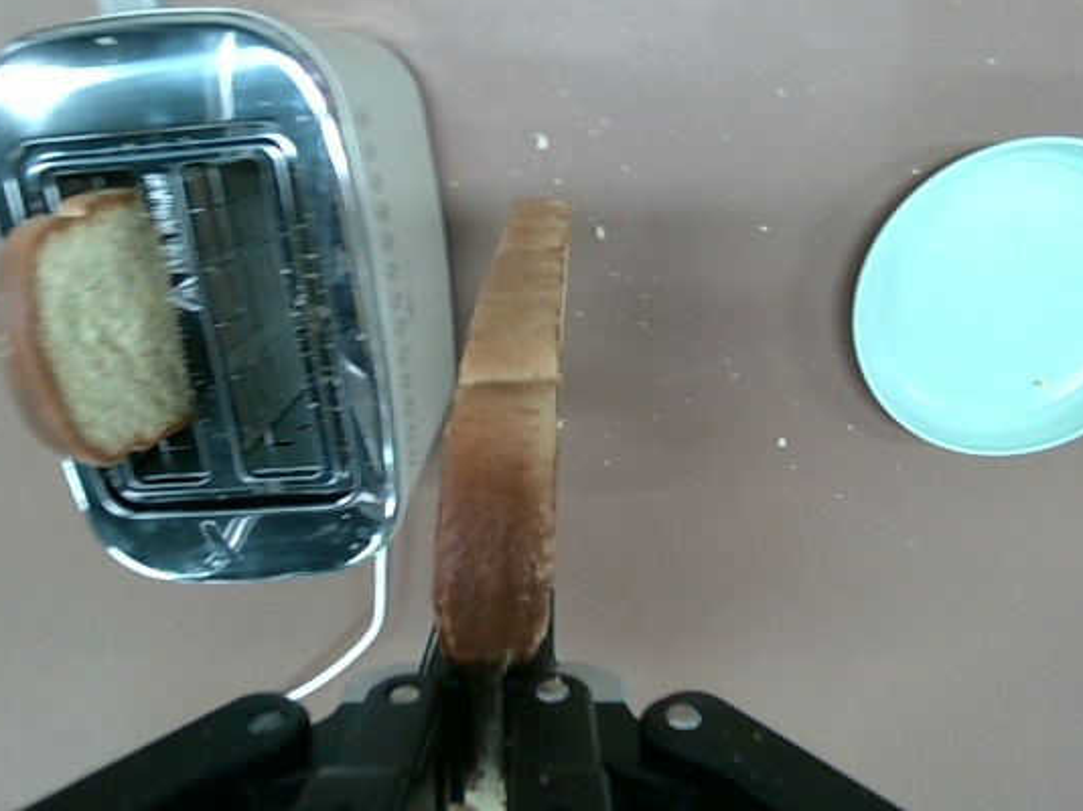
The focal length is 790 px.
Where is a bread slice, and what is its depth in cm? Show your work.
Pixel: (86, 319)
Edge pixels: (60, 209), (118, 460)
Apparent size = √((118 - 60)² + (460 - 209)²) = 258 px
Physical size ≈ 10.0 cm
Depth = focal length × physical size / apparent size = 790 × 10.0 / 258 = 30.6 cm
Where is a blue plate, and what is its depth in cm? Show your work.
Pixel: (1023, 288)
Edge pixels: (1021, 140), (1021, 453)
Apparent size = 453 - 140 = 313 px
Physical size ≈ 19.7 cm
Depth = focal length × physical size / apparent size = 790 × 19.7 / 313 = 49.7 cm
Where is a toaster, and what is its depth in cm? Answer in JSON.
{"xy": [270, 140], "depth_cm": 29.7}
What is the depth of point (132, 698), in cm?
61.5
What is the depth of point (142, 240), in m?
0.330
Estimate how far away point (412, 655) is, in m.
0.591
